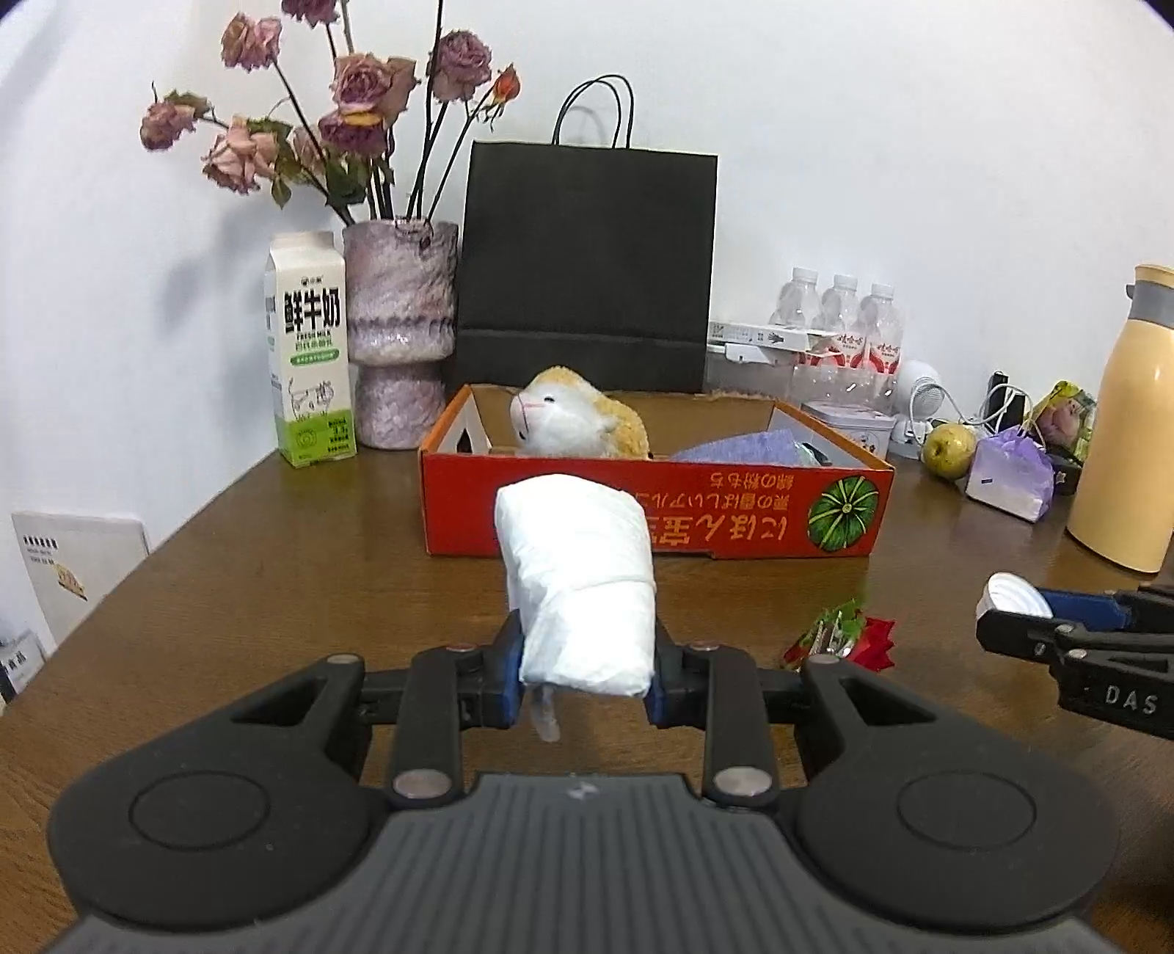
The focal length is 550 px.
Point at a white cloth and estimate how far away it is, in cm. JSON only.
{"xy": [577, 548], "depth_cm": 13.1}
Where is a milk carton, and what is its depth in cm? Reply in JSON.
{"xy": [303, 269], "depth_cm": 44.0}
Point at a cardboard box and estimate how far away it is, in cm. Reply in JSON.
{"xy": [703, 508], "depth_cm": 34.8}
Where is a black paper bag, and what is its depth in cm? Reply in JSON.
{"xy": [585, 269], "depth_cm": 51.4}
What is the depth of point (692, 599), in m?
0.319
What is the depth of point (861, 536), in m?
0.368
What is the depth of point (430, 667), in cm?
9.2
